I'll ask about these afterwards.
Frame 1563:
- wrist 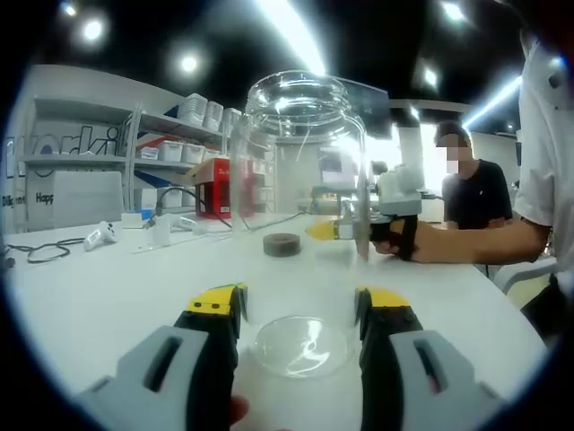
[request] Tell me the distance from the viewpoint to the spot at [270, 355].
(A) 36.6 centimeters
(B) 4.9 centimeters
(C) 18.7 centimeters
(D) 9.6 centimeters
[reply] (D) 9.6 centimeters
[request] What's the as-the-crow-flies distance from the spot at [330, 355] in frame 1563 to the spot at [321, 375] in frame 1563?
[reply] 1.6 centimeters
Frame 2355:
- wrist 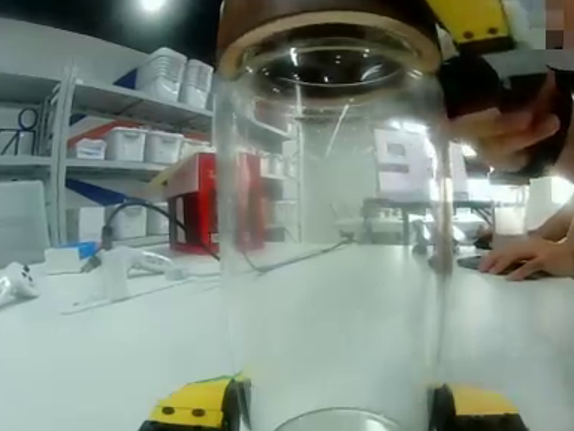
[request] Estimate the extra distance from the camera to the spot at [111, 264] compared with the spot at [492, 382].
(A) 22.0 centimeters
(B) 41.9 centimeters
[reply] (A) 22.0 centimeters
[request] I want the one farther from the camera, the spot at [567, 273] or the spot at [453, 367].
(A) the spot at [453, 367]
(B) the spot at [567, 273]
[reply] (B) the spot at [567, 273]
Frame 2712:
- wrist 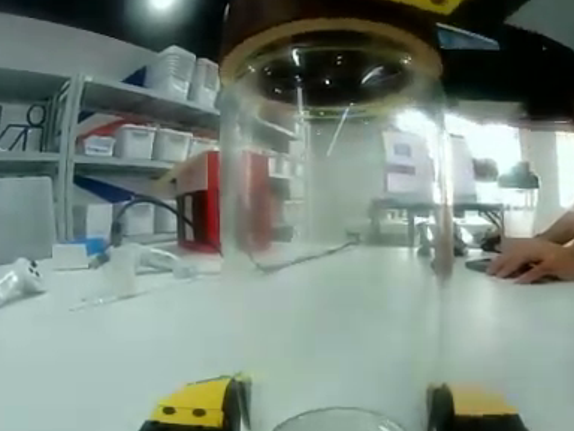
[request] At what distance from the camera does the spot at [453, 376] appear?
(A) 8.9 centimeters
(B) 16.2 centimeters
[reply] (B) 16.2 centimeters
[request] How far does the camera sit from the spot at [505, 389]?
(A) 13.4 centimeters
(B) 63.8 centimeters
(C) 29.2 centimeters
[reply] (A) 13.4 centimeters
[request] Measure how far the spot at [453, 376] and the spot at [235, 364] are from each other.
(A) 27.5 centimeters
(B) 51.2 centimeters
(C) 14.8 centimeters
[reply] (C) 14.8 centimeters
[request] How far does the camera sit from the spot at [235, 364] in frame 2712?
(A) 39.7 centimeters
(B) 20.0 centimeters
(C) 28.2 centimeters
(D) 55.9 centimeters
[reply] (B) 20.0 centimeters
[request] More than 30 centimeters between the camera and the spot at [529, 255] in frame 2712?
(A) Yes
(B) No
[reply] (A) Yes
